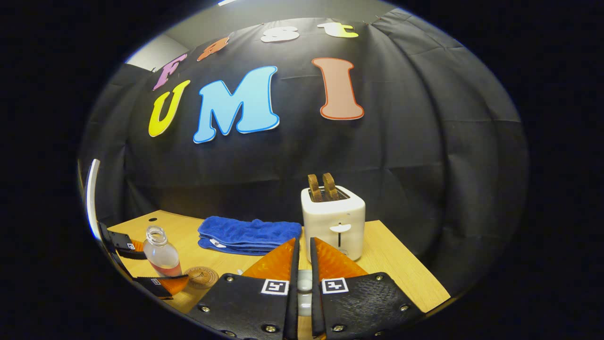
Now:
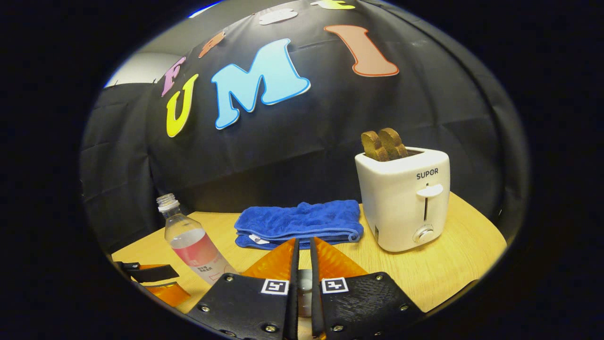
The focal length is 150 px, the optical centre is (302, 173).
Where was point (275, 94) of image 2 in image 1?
[248, 124]
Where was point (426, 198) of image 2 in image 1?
[339, 232]
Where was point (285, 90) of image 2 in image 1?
[257, 123]
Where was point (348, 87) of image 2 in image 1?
[311, 127]
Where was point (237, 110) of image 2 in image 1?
[214, 130]
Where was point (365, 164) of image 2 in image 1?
[303, 200]
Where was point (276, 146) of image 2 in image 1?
[240, 169]
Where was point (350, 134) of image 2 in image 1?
[303, 170]
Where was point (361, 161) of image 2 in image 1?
[303, 196]
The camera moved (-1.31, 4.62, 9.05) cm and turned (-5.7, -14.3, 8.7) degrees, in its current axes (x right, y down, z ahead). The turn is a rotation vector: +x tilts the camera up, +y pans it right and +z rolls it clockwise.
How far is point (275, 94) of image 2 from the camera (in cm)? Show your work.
Same point in image 1: (248, 124)
Lens distortion: too large to triangulate
Depth by eye: about 36.8 cm
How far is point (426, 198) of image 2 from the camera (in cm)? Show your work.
Same point in image 1: (339, 232)
Lens distortion: too large to triangulate
Depth by eye: about 14.1 cm
